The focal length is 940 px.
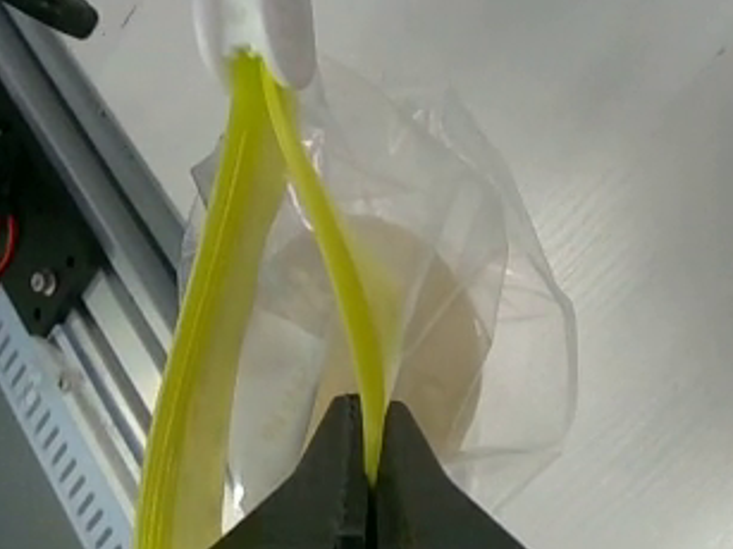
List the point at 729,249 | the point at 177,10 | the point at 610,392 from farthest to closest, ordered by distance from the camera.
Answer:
the point at 177,10 > the point at 610,392 > the point at 729,249

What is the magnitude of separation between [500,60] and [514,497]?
16.2 centimetres

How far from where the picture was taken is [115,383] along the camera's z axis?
0.478m

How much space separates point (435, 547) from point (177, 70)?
40.0 cm

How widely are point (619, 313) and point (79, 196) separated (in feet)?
0.957

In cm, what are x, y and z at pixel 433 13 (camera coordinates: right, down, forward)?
(2.6, -10.2, 36.7)

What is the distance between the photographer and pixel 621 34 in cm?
32.0

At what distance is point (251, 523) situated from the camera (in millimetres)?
91

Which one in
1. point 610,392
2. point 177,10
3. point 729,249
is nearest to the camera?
point 729,249

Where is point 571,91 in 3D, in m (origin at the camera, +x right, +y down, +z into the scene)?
(0.073, -0.065, 0.331)

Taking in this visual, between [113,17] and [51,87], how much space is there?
0.201 ft

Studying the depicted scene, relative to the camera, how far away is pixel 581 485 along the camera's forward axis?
32.7 centimetres

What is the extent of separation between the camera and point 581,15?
33.0 cm

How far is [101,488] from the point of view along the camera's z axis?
19.01 inches

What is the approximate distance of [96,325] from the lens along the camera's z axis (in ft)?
1.602

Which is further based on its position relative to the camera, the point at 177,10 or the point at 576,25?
the point at 177,10

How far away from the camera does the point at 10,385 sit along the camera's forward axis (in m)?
0.532

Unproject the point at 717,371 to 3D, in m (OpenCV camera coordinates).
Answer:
(0.113, 0.031, 0.299)

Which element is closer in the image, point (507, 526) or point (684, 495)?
point (684, 495)

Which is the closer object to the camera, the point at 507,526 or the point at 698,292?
the point at 698,292

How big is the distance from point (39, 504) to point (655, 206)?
37.5 centimetres

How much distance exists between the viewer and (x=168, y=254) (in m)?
0.459

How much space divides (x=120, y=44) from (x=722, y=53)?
0.302 m
